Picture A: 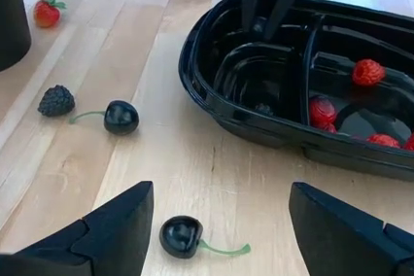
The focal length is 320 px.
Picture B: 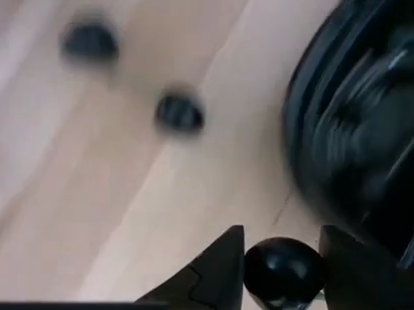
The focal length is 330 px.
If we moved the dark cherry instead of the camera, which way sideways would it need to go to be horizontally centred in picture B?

left

